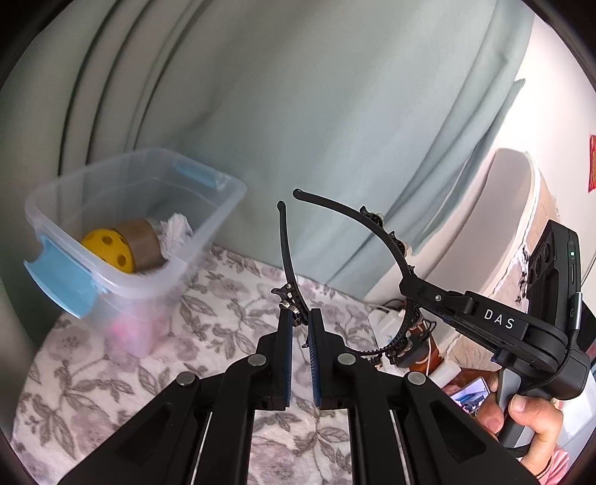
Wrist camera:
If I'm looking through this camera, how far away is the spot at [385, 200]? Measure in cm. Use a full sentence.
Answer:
The distance from the camera to the spot at [385, 200] is 38.4 centimetres.
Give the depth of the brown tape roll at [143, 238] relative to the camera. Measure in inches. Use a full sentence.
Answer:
The distance from the camera to the brown tape roll at [143, 238] is 10.9 inches.
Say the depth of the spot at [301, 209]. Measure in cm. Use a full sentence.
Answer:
Along the camera's viewing axis, the spot at [301, 209] is 42.0 centimetres out.
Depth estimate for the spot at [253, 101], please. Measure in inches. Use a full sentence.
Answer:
Looking through the camera, the spot at [253, 101] is about 11.8 inches away.
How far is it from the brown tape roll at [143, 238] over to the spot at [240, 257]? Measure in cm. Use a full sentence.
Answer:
The actual distance between the brown tape roll at [143, 238] and the spot at [240, 257] is close to 21.9 centimetres.
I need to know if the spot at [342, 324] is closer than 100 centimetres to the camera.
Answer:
Yes
